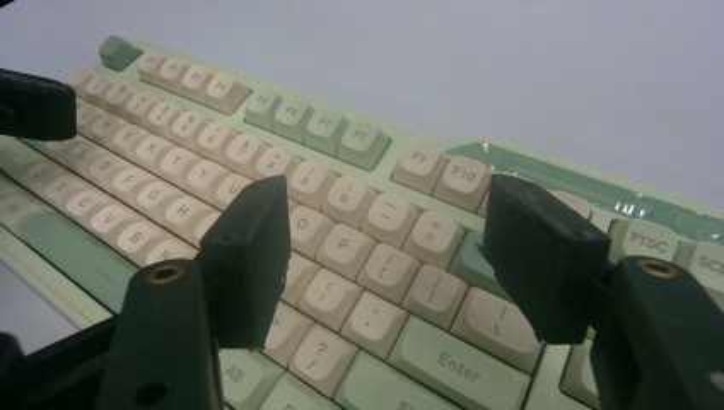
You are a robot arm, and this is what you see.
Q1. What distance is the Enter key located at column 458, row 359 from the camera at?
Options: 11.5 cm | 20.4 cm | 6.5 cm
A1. 11.5 cm

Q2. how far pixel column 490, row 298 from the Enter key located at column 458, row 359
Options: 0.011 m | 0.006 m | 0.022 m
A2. 0.022 m

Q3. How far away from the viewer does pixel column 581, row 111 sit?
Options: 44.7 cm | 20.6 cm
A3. 20.6 cm

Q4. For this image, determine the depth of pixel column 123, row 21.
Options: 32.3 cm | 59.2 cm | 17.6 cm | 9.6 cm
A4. 32.3 cm

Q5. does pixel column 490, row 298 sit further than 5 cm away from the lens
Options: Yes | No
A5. Yes

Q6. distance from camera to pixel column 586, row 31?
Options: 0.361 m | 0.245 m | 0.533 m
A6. 0.245 m

